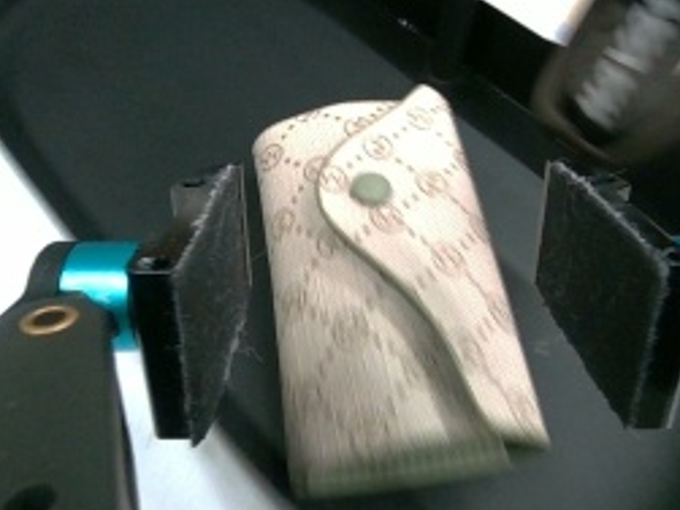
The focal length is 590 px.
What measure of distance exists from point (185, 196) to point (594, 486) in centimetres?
11.8

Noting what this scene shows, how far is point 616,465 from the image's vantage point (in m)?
0.145

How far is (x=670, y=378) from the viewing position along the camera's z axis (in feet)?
0.263

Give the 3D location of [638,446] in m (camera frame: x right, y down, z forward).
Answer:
(0.075, 0.048, 0.148)

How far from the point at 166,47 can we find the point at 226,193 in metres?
0.149

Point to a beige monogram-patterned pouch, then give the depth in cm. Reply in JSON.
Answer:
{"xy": [388, 288], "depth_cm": 13.6}

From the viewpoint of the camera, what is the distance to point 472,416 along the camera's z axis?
12.2 cm

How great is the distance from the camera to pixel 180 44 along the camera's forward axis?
0.730 feet

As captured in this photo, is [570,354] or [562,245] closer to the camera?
[562,245]

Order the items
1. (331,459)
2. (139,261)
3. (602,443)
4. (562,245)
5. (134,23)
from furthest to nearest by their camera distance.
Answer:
(134,23)
(602,443)
(331,459)
(562,245)
(139,261)

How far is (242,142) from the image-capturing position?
19.8 centimetres

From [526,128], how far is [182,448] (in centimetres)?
15.1

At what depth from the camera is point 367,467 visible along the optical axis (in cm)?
12.3

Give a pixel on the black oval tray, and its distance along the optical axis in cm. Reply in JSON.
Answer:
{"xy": [109, 66], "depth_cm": 21.4}

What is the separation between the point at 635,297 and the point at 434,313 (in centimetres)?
5.3

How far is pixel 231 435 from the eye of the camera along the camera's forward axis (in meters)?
0.148

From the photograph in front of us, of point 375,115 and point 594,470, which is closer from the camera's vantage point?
point 594,470

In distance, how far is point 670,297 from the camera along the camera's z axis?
0.075m

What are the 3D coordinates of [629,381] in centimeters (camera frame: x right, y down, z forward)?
(4.1, 1.8, 8.3)
